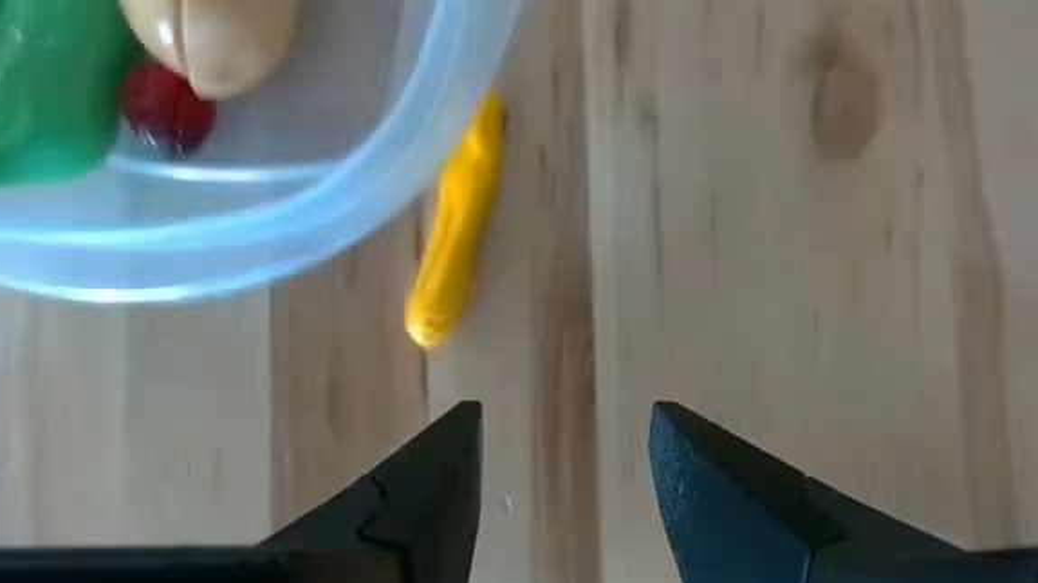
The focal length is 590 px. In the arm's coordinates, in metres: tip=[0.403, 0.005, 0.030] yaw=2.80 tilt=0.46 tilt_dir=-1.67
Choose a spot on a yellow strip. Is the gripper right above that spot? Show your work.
Yellow strip: pixel (452, 228)
Where the gripper would land: (584, 420)
Gap right in the image ≈ -0.034 m
Gap up in the image ≈ 0.050 m
Image right, in the arm's axes = (cos(yaw), sin(yaw)) = (cos(2.80), sin(2.80)) = (-0.942, 0.335)
Image up, in the arm's axes = (-sin(yaw), cos(yaw)) = (-0.335, -0.942)
Move = gap right * image right + gap up * image up = -0.034 * (-0.942, 0.335) + 0.050 * (-0.335, -0.942) = (0.015, -0.058) m
Goal = tip + move = (0.403, 0.005) + (0.015, -0.058) = (0.418, -0.053) m
Distance to move = sqrt(0.015^2 + (-0.058)^2) = 0.060 m
Lined up (within 0.02 m)? 0.060 >= 0.02, so no
